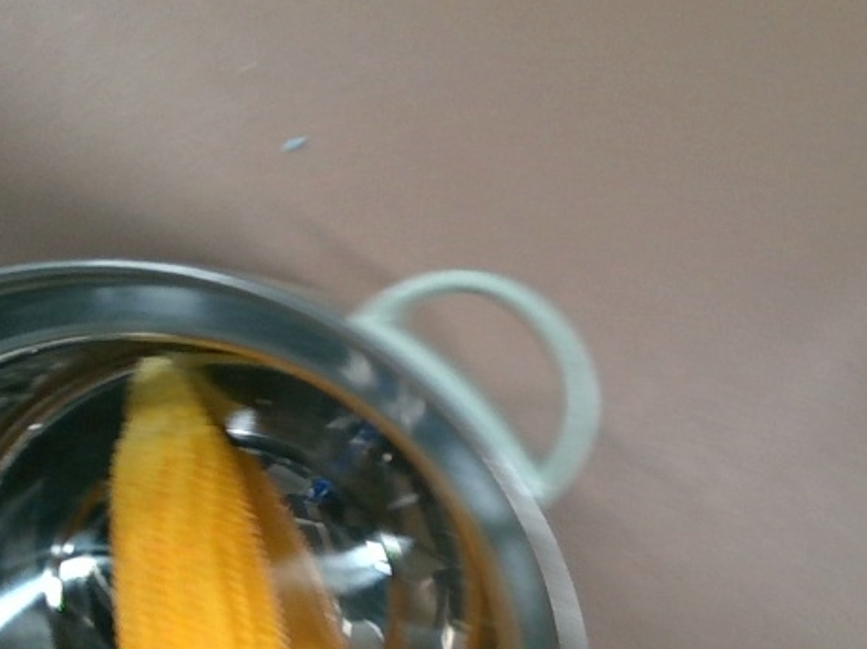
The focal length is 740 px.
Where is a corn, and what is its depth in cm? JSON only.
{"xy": [197, 612], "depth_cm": 22.1}
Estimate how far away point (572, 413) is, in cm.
32.6
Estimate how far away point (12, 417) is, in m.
0.239
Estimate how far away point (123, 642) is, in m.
0.223
